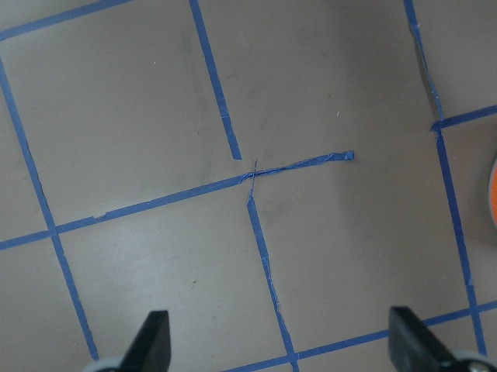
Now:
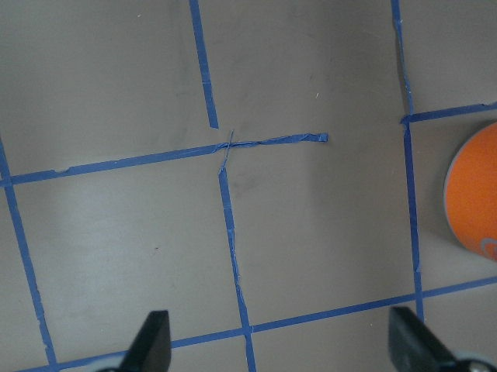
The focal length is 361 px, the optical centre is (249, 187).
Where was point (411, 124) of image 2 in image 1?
[442, 130]
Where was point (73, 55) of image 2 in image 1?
[99, 108]
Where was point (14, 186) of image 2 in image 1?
[59, 235]
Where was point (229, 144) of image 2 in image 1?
[254, 173]
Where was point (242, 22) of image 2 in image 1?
[253, 52]
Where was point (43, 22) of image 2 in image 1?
[70, 82]
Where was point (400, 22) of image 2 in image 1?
[417, 26]
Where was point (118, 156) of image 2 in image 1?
[149, 197]
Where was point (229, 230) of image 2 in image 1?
[263, 258]
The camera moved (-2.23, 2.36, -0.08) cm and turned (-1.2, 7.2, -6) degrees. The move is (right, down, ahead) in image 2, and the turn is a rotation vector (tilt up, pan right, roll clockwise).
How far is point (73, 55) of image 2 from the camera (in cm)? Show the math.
Same point in image 1: (99, 108)
Lens distortion: small
Corrected for the turn = (99, 108) rotated by (1.2, -7.2, 6) degrees = (52, 76)
Shift in x = 52 − 73 = -21 px
Pixels from centre = 52 − 249 = -197 px
Depth = (focal length × move right − pixels from centre × move ahead) ÷ shift = (361 × (-2.23) − (-197) × (-0.08)) ÷ (-21) = (-805.03 − 15.76) ÷ (-21) = -820.79 ÷ (-21) = 39.1 cm
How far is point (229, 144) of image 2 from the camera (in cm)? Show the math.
Same point in image 1: (254, 173)
Lens distortion: small
Corrected for the turn = (254, 173) rotated by (1.2, -7.2, 6) degrees = (210, 164)
Shift in y = 164 − 144 = 20 px
Pixels from centre = 164 − 187 = -23 px
Depth = (focal length × move down − pixels from centre × move ahead) ÷ shift = (361 × 2.36 − (-23) × (-0.08)) ÷ 20 = (851.96 − 1.84) ÷ 20 = 850.12 ÷ 20 = 42.5 cm
